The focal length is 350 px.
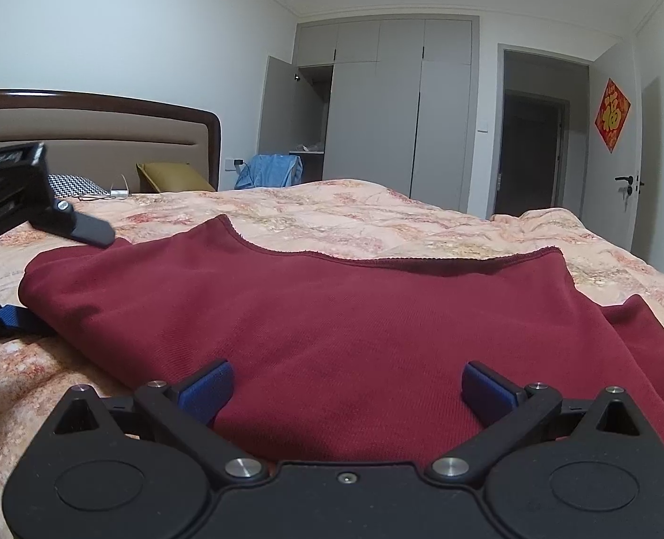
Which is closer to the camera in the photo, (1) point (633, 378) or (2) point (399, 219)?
(1) point (633, 378)

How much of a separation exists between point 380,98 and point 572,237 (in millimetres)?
2541

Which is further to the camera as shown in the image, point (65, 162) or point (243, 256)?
point (65, 162)

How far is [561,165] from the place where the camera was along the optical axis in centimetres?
340.0

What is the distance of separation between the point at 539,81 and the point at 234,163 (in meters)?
3.344

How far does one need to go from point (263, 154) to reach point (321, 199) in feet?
5.785

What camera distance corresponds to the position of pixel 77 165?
1.358 metres

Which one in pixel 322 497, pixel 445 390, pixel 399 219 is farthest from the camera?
pixel 399 219

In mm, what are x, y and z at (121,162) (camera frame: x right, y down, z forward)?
(-1128, -578, 1599)

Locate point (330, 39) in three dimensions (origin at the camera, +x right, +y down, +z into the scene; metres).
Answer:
(-0.039, -2.217, 2.913)

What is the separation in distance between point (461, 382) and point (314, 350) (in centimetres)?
6.9

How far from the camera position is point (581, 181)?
10.355 feet

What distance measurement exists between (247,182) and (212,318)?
282.4cm

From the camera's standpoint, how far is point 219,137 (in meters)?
2.281

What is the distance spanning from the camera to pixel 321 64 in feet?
9.834

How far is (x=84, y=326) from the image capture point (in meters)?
0.165

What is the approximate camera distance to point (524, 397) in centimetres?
8.7

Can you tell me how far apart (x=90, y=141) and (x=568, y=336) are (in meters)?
1.957

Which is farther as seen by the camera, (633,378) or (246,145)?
(246,145)

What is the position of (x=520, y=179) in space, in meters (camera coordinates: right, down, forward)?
(2.272, -1.120, 3.796)

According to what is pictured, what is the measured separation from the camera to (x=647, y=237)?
1752 mm

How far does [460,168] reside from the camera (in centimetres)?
269.2

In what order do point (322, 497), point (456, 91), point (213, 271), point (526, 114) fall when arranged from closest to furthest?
point (322, 497) → point (213, 271) → point (456, 91) → point (526, 114)
